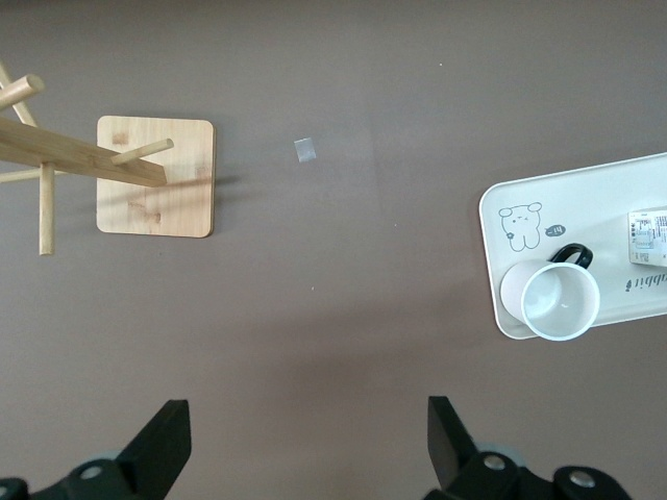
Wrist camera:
How far back from the lens is the carton at column 648, row 236? 527 millimeters
Estimate how far from the lens the spot at pixel column 260, row 65 is. 548 millimeters
Please tell me the depth of the cup at column 560, row 300 as seen from the camera. 569 millimeters
Tell me the distance from the camera to the spot at pixel column 359, row 365. 579 millimeters
please estimate depth for the spot at pixel column 7, row 227 573 millimeters
camera to the spot at pixel column 243, row 205 distance pls 564 millimeters
